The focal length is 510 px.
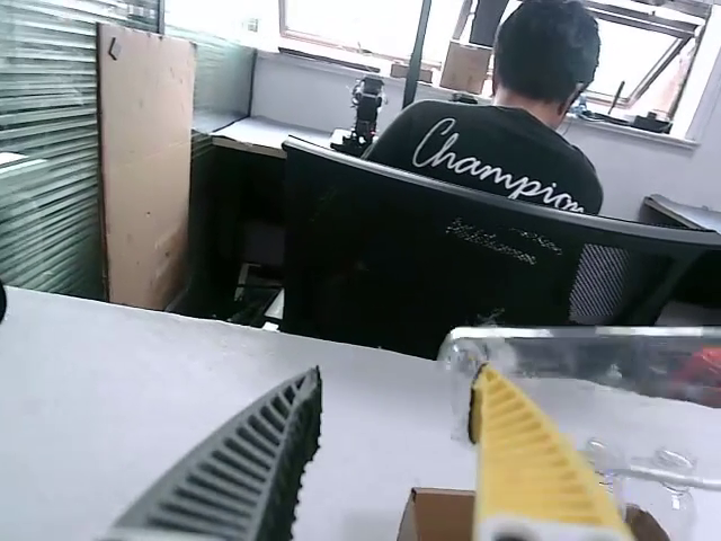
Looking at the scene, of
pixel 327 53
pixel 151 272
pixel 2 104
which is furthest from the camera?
pixel 327 53

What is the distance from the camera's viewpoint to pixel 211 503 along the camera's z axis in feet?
0.263

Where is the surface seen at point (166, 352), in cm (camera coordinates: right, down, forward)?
(-17.3, 7.2, 45.4)

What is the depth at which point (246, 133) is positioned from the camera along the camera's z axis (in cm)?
174.4

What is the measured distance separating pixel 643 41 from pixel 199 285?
2.000m

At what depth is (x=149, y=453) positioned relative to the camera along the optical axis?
347mm

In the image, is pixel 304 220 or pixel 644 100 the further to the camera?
pixel 644 100

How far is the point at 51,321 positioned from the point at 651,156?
2229mm

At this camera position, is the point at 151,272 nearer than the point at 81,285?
No

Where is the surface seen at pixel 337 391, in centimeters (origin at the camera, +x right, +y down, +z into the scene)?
(-2.0, 10.5, 44.4)

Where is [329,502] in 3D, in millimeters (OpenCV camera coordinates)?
(-20, 152, 337)

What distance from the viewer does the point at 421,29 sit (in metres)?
1.449

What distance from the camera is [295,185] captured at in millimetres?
636

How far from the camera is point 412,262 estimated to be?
62.8 cm

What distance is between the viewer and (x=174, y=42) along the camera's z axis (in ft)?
4.019

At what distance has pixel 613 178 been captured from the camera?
83.39 inches

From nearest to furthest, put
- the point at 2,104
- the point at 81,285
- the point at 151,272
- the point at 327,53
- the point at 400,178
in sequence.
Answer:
the point at 400,178, the point at 2,104, the point at 81,285, the point at 151,272, the point at 327,53

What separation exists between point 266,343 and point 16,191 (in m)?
0.588

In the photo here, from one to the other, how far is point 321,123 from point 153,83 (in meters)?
1.039

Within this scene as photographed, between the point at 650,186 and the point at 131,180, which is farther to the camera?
the point at 650,186

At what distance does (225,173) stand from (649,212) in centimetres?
173.5

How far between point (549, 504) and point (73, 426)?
0.367m

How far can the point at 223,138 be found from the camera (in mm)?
1637
